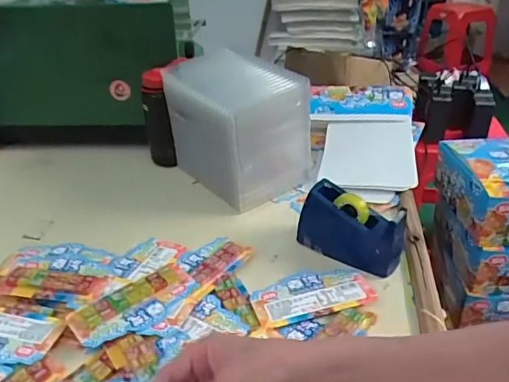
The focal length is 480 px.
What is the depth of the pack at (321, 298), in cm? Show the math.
Opposite edges: (253, 310), (365, 279)
True size ≈ 14.3 cm
Apparent size = √((365 − 253)² + (310 − 279)²) = 116 px
Depth = focal length × true size ÷ apparent size = 480 × 14.3 ÷ 116 = 59.2 cm
